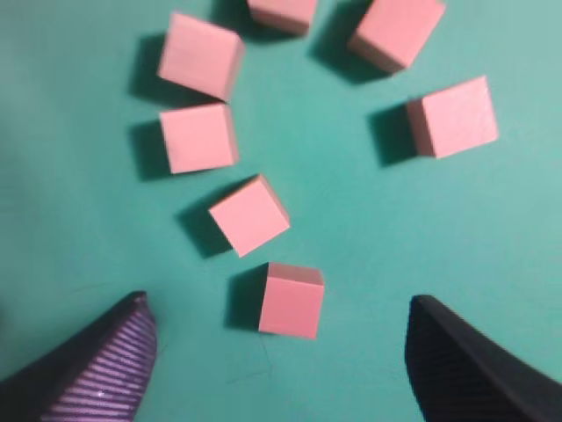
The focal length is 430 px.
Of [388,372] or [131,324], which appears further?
[388,372]

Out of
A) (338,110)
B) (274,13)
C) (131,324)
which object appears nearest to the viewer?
(131,324)

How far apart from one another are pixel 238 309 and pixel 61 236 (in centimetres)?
10.7

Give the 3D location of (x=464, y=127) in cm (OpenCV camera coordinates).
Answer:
(8.8, -3.2, 20.9)

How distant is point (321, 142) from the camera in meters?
0.233

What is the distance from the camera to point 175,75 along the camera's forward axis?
200 mm

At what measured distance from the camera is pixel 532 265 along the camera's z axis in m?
0.247

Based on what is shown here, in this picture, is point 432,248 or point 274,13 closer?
point 274,13

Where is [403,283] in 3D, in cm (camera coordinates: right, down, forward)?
(6.9, 5.1, 24.9)

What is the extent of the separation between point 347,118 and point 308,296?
9.6cm

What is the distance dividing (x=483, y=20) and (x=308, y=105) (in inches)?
3.85

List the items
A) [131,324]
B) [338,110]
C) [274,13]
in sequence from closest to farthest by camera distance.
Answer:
[131,324]
[274,13]
[338,110]

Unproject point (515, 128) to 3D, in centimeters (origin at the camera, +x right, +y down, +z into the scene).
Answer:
(12.4, -3.6, 23.3)

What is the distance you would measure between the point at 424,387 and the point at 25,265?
0.228m

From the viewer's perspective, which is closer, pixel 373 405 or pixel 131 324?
pixel 131 324

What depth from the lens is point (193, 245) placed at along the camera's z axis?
24.3 cm

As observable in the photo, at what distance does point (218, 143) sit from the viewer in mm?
204

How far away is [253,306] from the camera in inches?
9.85

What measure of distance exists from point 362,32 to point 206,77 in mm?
74

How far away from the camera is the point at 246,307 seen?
25.0 centimetres

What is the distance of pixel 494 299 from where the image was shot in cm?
25.1

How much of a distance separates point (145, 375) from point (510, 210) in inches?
8.34

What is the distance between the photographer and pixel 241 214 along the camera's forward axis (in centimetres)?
21.1
